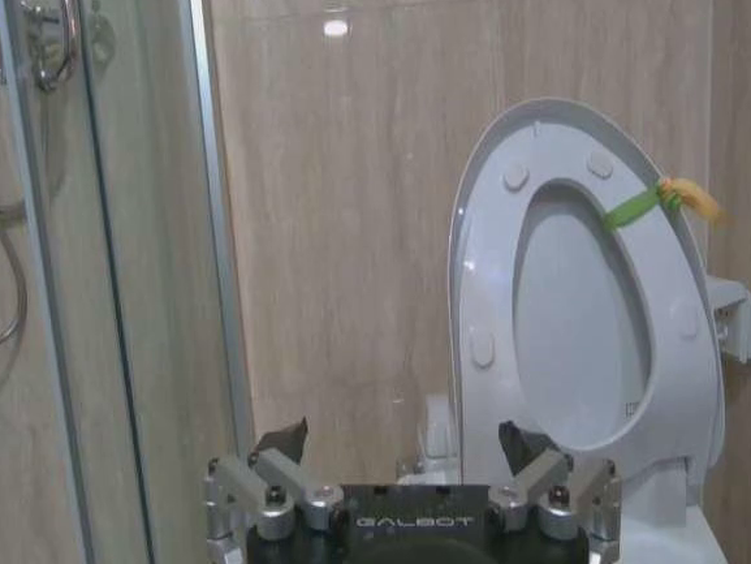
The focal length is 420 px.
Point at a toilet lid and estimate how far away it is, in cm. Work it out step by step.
Position in the image: (582, 323)
Endpoints: (451, 301), (704, 286)
Apparent span = sqrt((704 - 451)^2 + (301 - 286)^2) = 253 px
True span: about 36.8 cm
Depth = focal length * true span / apparent span = 420 * 36.8 / 253 = 61.1 cm
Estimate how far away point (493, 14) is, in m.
0.874
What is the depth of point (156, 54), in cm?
72.5
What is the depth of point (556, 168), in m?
0.641
